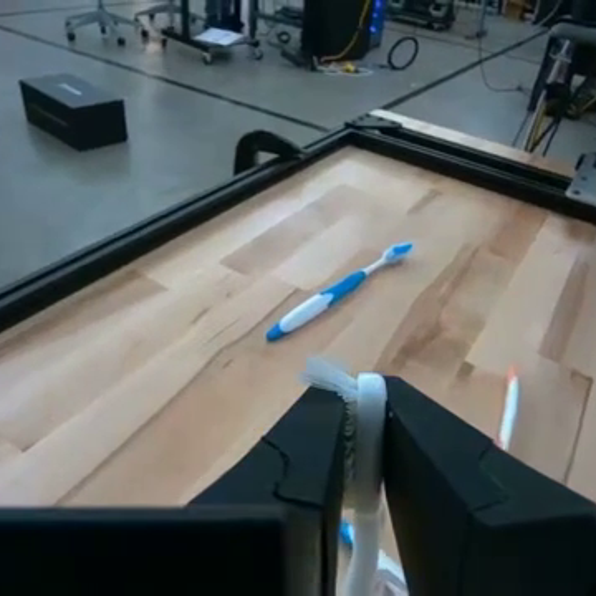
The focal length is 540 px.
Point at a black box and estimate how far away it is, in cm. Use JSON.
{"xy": [72, 110], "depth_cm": 244.5}
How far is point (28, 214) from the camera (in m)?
2.068
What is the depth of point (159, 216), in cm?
47.5
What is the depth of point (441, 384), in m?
0.371
